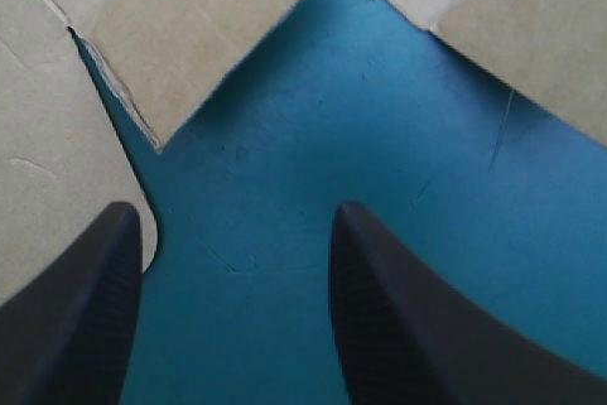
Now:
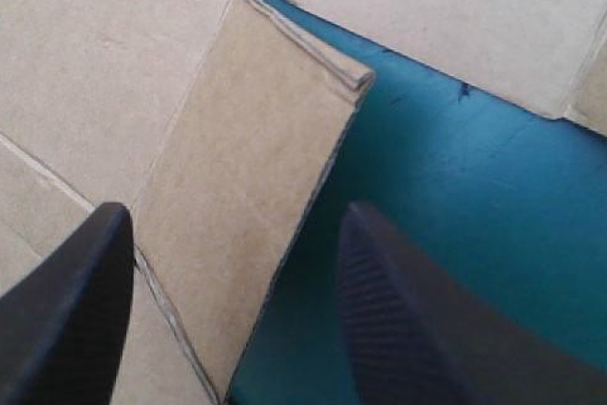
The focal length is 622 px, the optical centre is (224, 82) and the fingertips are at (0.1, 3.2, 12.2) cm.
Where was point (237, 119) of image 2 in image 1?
out of view
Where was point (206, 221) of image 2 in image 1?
[168, 32]
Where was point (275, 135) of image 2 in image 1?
out of view
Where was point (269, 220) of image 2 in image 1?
[230, 38]
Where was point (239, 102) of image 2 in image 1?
out of view
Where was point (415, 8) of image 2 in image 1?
out of view
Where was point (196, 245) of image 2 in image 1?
[155, 47]
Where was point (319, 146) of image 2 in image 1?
out of view
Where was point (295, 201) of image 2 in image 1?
[256, 30]
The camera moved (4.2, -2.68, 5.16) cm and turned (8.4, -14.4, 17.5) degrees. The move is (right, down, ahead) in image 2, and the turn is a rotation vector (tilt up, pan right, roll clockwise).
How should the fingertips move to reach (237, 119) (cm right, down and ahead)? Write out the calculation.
In image 1: out of view, so can't triangulate
Depth ≈ 18.3 cm
Right of the camera = (x - centre x) × depth / focal length = (237 - 224) × 18.3 / 622 = 0.4 cm
Down from the camera = (y - centre y) × depth / focal length = (119 - 82) × 18.3 / 622 = 1.1 cm
From the fingertips = (right, down, depth) - fingertips = (0.4, 1.1, 18.3) - (0.1, 3.2, 12.2) = (0.3, -2.1, 6.1) cm
Would closing now pinch that exact spot? no
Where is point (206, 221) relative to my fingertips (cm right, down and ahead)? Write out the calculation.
In image 1: (168, 32)
Lens distortion: small
Corrected for the turn = (168, 32) rotated by (-8.4, 14.4, -17.5) degrees = (325, 118)
Disparity in x = 325 - 206 = 119 px
Pixels from centre = 325 - 224 = 101 px
Depth = (focal length × move right - pixels from centre × move ahead) / disparity = (622 × 4.2 - 101 × 5.16) / 119 = (2612.4 - 521.16) / 119 = 2091.24 / 119 = 17.6 cm
Right of the camera = (x - centre x) × depth / focal length = (206 - 224) × 17.6 / 622 = -0.5 cm
Down from the camera = (y - centre y) × depth / focal length = (221 - 82) × 17.6 / 622 = 3.9 cm
From the fingertips = (right, down, depth) - fingertips = (-0.5, 3.9, 17.6) - (0.1, 3.2, 12.2) = (-0.6, 0.7, 5.4) cm
Would closing now pinch that exact spot? no
